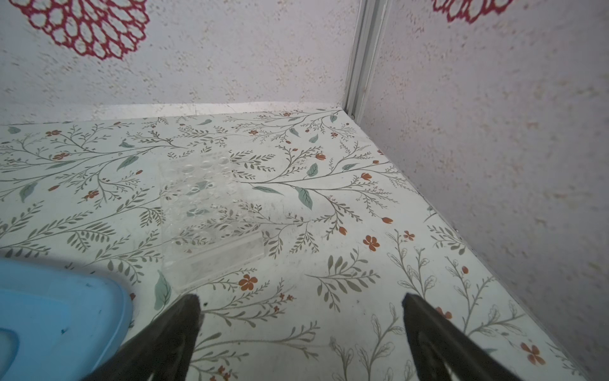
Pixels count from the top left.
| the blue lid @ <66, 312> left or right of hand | left |
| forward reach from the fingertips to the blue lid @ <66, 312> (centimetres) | 3.7 |
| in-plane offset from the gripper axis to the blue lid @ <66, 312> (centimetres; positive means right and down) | (-16.5, 5.6) |
